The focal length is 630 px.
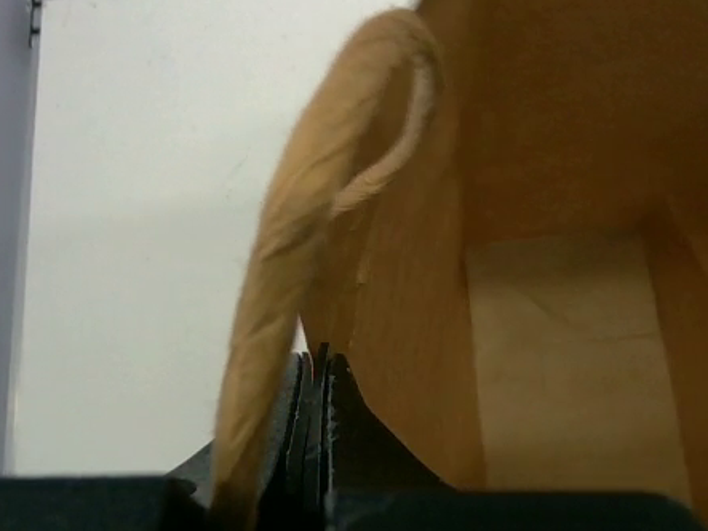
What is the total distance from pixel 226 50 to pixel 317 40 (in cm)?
7.6

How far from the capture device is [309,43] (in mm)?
505

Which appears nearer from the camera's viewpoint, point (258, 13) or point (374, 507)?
point (374, 507)

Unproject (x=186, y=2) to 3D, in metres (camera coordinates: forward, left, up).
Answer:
(0.537, 0.143, 0.223)

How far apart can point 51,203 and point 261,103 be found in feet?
0.621

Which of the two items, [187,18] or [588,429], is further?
[187,18]

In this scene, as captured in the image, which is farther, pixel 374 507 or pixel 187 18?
pixel 187 18

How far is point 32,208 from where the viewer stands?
50.6 cm

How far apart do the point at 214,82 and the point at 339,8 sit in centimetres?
11.6

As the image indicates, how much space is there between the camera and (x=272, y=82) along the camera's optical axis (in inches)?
19.69

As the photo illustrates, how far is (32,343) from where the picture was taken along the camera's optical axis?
47.4cm

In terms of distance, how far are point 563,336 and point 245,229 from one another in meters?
0.239

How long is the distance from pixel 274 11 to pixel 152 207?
7.44 inches

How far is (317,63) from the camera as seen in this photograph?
19.62 inches

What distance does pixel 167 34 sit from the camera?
1.743 feet

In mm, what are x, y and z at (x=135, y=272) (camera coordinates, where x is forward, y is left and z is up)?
(474, 167, -6)

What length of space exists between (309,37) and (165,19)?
0.429 feet

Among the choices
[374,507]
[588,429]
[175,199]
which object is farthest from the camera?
[175,199]

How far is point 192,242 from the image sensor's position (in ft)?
1.552

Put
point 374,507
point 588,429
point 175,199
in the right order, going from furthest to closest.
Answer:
point 175,199 > point 588,429 > point 374,507

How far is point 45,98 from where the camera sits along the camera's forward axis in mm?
535

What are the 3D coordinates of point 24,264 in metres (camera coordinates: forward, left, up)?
(0.495, 0.265, 0.001)

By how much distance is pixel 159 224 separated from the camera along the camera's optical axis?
48.3cm
